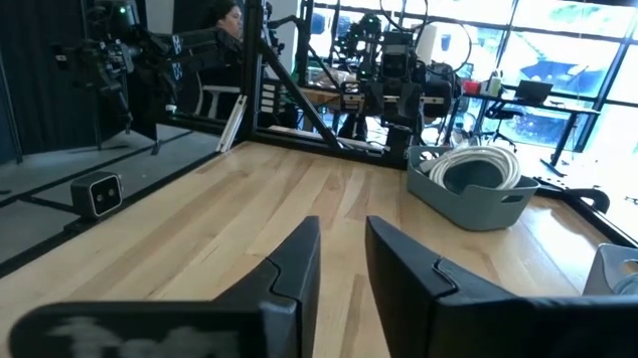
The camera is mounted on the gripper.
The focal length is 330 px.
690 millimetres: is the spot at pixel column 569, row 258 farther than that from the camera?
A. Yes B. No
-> B
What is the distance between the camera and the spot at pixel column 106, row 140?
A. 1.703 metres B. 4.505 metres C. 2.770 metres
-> C
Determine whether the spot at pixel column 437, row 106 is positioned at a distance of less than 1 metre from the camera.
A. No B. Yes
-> B
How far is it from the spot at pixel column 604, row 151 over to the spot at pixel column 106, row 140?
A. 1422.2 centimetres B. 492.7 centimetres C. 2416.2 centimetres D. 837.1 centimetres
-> B
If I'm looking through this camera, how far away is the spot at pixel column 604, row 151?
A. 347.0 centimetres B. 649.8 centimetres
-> A
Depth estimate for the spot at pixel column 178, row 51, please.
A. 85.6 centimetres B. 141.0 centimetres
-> A
